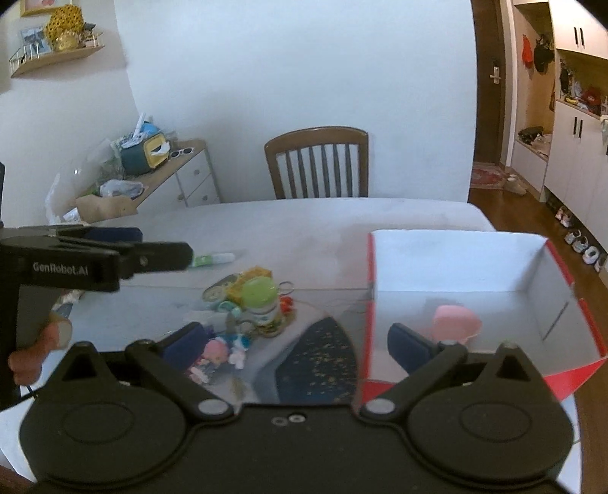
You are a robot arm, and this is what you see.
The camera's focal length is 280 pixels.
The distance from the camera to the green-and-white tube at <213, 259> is 52.2 centimetres.
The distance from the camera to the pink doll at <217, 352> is 34.0 centimetres.
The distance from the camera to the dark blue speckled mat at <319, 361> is 34.4 centimetres.
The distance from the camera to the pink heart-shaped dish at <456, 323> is 32.2 centimetres.
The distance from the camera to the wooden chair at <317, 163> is 125.3 centimetres.
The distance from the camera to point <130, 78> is 103.6 centimetres.
